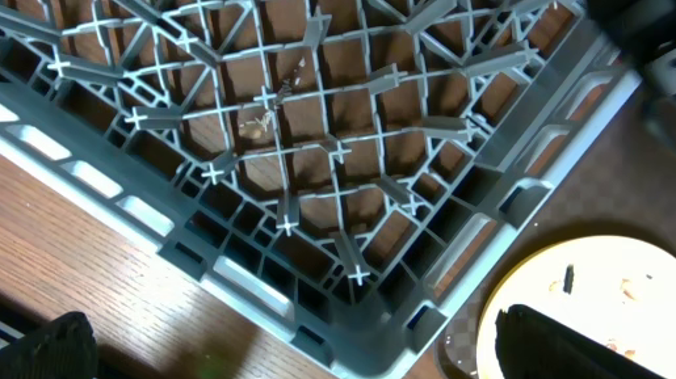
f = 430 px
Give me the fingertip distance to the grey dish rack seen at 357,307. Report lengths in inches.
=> About 10.0 inches.
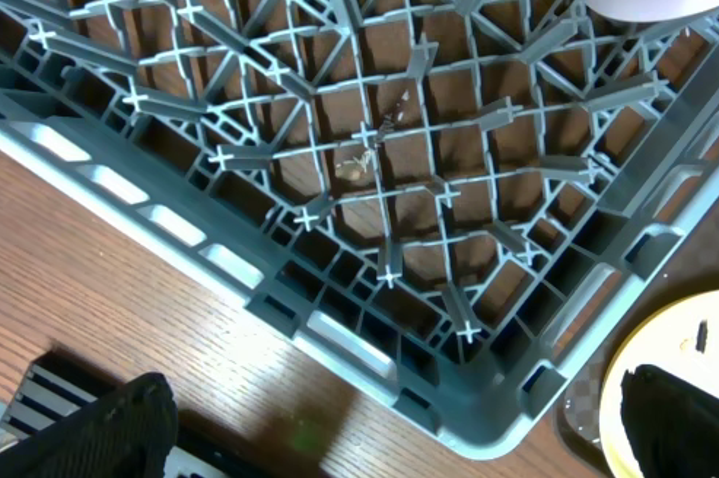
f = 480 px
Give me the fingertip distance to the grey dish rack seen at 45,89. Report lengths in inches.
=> About 13.3 inches.
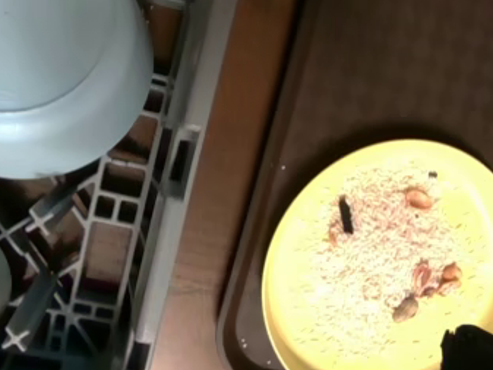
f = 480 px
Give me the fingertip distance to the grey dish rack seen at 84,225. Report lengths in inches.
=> About 7.8 inches.
